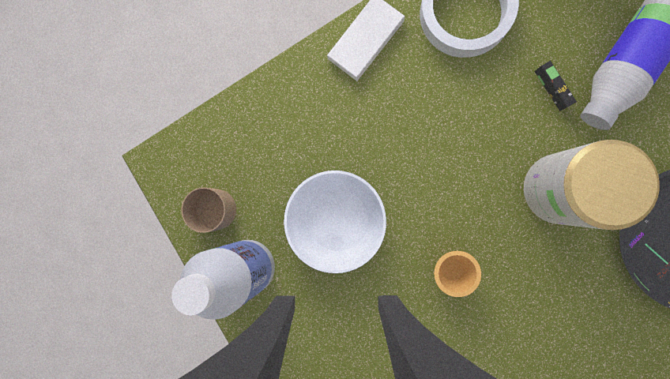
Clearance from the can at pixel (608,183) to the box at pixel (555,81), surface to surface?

4.5 centimeters

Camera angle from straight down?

6 degrees

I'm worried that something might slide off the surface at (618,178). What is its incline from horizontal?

0 degrees

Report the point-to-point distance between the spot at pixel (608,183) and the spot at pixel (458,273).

17.3 centimeters

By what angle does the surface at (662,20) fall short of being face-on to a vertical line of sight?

17 degrees

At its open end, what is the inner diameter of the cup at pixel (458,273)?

3.7 centimeters

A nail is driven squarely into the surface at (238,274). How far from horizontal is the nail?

29 degrees

